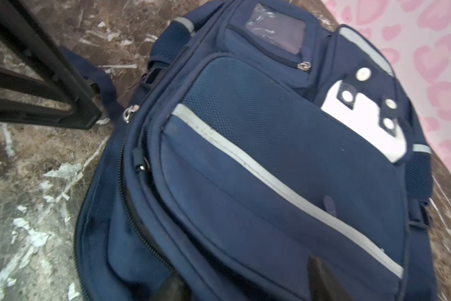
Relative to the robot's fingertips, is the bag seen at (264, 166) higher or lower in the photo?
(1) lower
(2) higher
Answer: 2
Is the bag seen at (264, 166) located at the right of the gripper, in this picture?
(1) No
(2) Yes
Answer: 2
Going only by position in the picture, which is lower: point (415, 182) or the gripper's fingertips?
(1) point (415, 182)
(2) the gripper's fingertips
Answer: 2
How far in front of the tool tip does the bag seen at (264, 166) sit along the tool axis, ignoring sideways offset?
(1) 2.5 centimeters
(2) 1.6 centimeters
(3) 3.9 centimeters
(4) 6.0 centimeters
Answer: 4
